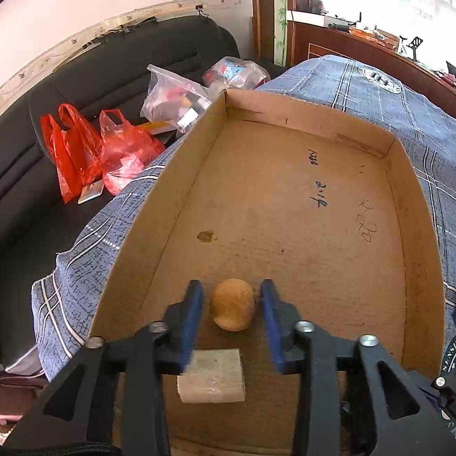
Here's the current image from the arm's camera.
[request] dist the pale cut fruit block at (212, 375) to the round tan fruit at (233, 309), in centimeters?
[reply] Just about 3.5 centimeters.
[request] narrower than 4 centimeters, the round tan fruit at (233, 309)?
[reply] Yes.
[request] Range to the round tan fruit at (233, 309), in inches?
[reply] Around 4.0 inches.
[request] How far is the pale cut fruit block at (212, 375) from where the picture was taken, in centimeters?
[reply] About 8.3 centimeters from the camera.
